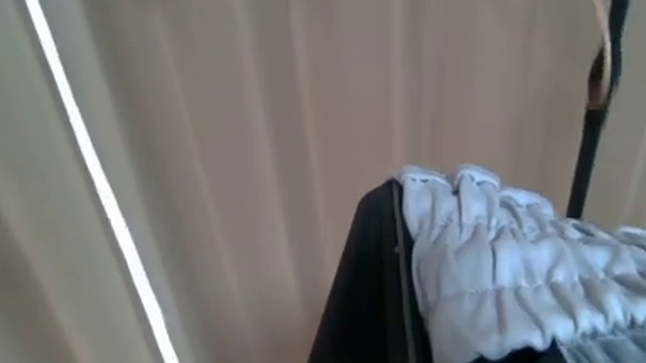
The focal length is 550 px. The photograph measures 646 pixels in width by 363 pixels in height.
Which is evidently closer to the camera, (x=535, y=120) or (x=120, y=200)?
(x=120, y=200)

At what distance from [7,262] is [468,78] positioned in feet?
2.181

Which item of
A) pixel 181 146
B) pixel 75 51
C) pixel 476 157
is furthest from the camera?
pixel 476 157

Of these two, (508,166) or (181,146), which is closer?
(181,146)

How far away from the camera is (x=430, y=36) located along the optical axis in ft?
2.415

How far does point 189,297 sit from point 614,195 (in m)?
0.842

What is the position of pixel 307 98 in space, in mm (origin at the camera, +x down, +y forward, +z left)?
(-107, 729, 17)

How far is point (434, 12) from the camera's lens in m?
0.722

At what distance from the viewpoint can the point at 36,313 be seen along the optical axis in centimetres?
77.1

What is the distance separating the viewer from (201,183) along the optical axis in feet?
2.440

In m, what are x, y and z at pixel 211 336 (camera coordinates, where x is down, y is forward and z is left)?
(0.245, 0.867, 0.173)

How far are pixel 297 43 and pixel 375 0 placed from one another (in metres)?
0.107

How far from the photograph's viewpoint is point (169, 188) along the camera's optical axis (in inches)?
28.28

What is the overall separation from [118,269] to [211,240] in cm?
12.6

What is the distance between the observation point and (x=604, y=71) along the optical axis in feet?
1.986

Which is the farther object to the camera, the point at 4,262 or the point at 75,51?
the point at 4,262

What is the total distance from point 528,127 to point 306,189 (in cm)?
38.4

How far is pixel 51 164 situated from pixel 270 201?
10.50 inches

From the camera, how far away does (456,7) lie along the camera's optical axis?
737 mm

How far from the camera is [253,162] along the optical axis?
0.736m

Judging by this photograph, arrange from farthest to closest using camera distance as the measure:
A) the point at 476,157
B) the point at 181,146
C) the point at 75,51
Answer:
the point at 476,157, the point at 181,146, the point at 75,51

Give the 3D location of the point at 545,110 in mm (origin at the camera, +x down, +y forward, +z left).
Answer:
(-117, 877, -365)

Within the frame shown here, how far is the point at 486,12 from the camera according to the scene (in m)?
0.755
